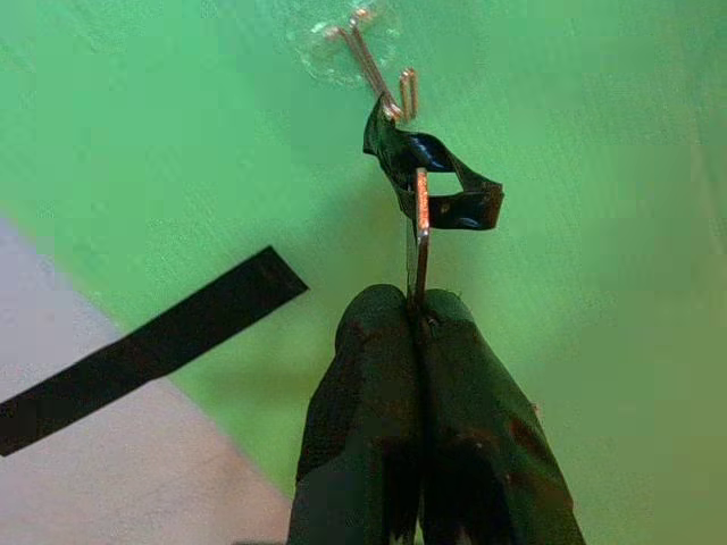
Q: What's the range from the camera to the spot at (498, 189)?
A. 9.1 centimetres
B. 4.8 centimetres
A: A
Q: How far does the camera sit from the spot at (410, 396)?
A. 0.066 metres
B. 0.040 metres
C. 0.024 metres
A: A
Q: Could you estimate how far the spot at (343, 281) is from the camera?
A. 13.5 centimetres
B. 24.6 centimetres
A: A
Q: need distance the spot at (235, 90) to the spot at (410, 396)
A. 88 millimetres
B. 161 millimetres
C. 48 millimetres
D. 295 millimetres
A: A
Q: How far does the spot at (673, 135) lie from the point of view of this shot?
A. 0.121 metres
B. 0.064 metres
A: A
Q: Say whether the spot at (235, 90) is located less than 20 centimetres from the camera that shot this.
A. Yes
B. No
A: A
